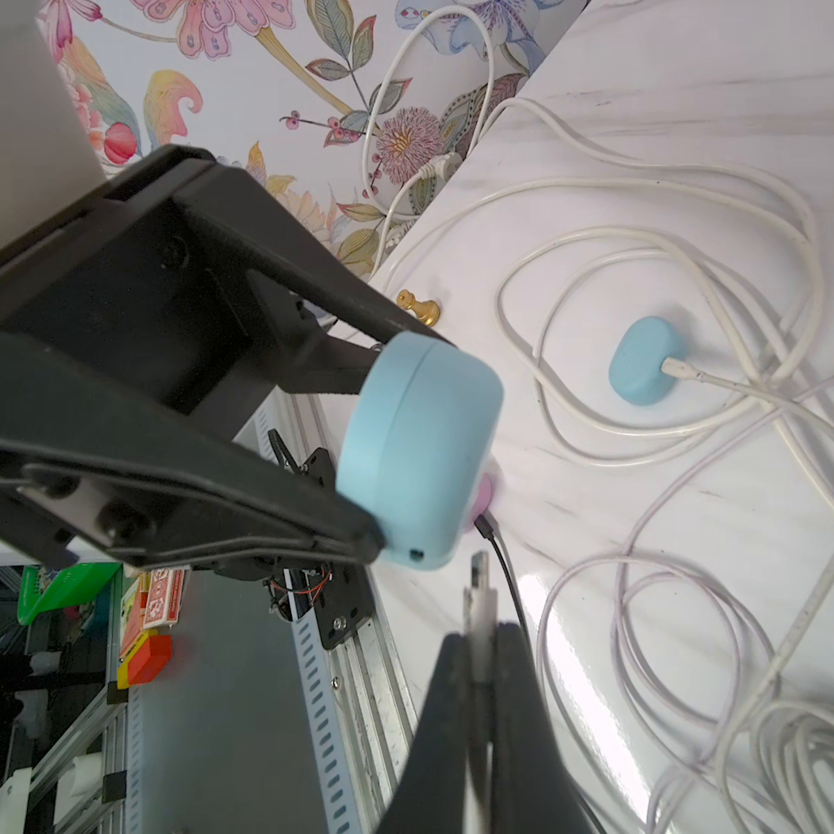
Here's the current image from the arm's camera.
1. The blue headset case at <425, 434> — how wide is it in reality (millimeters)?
around 25mm
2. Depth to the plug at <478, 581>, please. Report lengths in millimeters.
around 95mm
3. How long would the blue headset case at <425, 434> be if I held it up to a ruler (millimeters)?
around 41mm
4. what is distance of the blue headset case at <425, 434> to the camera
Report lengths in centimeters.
around 8.2cm
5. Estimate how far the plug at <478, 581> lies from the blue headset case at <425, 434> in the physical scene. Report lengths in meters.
around 0.033m
